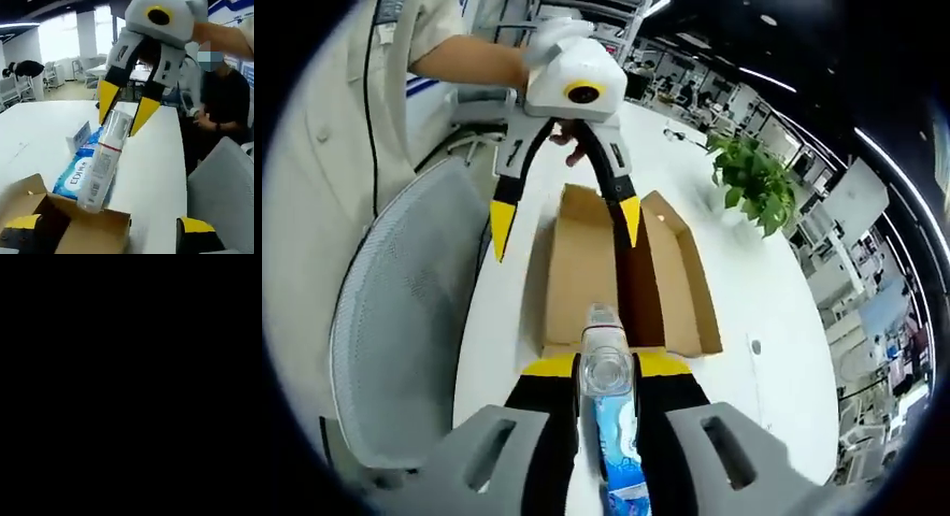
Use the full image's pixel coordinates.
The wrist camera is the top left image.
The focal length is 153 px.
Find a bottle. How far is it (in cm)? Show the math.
Location: (104, 160)
Edges: (92, 156), (116, 165)
Size in the image = √((116 - 92)² + (165 - 156)²) = 26 px
Real size ≈ 2.7 cm
Depth = focal length × real size / size in the image = 153 × 2.7 / 26 = 15.9 cm
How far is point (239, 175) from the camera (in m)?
0.217
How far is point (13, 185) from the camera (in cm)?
30.9
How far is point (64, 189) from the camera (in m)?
0.322
